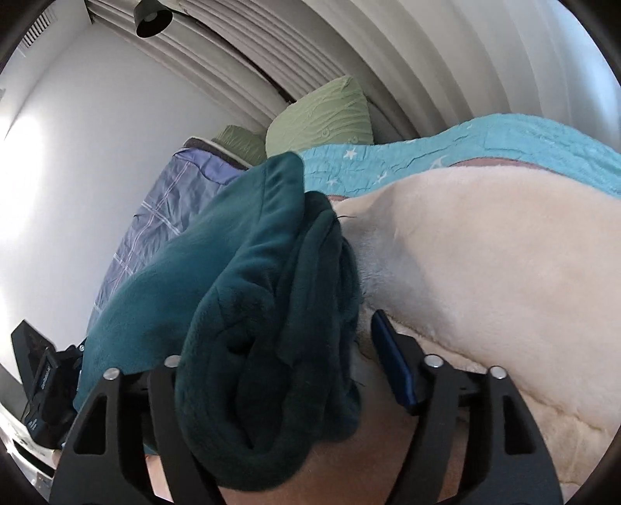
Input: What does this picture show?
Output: A gripper is holding a folded piece of dark teal fabric over a pale, fluffy blanket, with more bedding and a green cushion behind it.
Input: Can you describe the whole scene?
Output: A black gripper is at the bottom of the view, with a bundle of dark teal fabric at its left finger and a pale, fluffy blanket spread out beneath. Behind them are a turquoise cover with white stars, a green cushion and some bluish-grey fabric with light lines. Pale curtains and a plain white wall fill the background.
Input: Of the cream fleece blanket seen at (486, 251) and the spot at (423, 270), which is a longer way from the camera? Tell me briefly.
Output: The spot at (423, 270) is the farther one.
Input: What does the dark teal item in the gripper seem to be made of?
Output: Soft, fleecy fabric
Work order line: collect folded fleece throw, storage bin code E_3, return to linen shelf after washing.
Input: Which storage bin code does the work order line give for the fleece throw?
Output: The storage bin code is E_3.
Input: Estimate the depth separation of the spot at (207, 149) relative to the spot at (293, 335). Tell me briefly.
Output: About 856 mm.
Input: Please report the distance between the lens and the turquoise star quilt seen at (426, 152). Tell me briefly.
Output: Around 296 mm.
